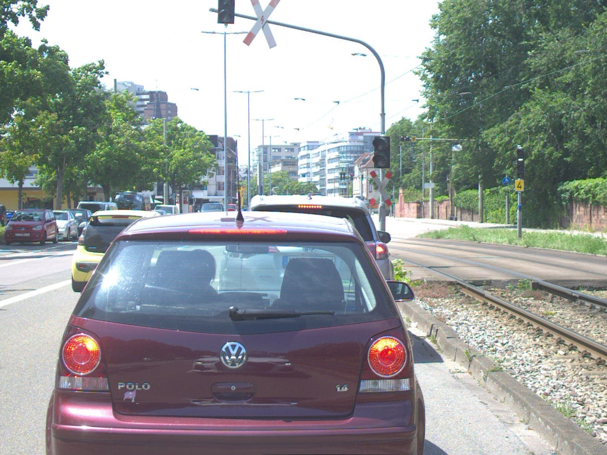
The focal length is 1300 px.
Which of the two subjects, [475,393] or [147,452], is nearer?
[147,452]

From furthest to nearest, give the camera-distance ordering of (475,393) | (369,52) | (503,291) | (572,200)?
(572,200)
(369,52)
(503,291)
(475,393)

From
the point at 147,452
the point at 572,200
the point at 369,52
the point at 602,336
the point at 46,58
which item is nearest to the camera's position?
the point at 147,452

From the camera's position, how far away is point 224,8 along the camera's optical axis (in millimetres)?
29900

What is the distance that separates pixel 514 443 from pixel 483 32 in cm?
6589

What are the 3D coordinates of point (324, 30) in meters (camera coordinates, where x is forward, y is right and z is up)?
(29.94, 0.48, 4.51)

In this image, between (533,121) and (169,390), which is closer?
(169,390)

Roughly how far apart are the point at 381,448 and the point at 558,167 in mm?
64080

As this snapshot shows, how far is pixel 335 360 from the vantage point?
5257 millimetres

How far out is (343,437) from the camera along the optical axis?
5181 millimetres

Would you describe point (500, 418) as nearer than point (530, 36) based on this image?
Yes

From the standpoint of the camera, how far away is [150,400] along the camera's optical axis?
5.24m

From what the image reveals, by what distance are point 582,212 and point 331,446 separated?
63.9 metres

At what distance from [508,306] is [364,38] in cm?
1194

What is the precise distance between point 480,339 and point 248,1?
16.7 metres

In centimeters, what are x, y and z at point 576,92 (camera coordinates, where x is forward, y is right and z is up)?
(6867, 1441, 708)

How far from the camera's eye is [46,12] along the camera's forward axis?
52.0 metres

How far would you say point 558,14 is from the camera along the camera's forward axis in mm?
72558

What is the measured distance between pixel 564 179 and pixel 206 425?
6505 centimetres

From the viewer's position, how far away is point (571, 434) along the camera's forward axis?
8.24 metres

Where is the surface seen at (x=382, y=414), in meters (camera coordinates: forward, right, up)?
(5.25, 0.32, -0.75)

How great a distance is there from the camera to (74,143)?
231ft

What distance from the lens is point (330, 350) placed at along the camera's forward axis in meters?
5.20
